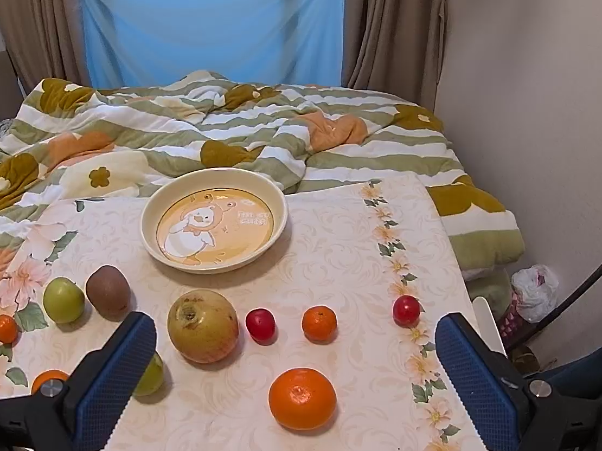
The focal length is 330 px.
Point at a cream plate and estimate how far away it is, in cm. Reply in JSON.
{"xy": [212, 220], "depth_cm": 46.0}
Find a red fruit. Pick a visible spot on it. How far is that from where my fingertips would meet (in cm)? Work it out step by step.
Where the fingertips would meet: pixel (297, 314), depth ~ 12.9 cm
Red fruit: pixel (261, 322), depth ~ 32.6 cm
Forward = object depth - fingertip depth = 32.6 - 12.9 = 19.7 cm
Right of the fingertips ~ -3.5 cm
Down from the fingertips ~ 6.5 cm
Straight-line distance = sqrt(forward**2 + right**2 + down**2) = sqrt(19.7**2 + (-3.5)**2 + 6.5**2) = 21.0 cm
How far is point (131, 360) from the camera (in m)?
0.087
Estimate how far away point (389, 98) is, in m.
1.289
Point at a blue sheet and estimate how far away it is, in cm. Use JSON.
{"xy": [267, 19], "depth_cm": 136.9}
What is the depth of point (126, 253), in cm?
41.4
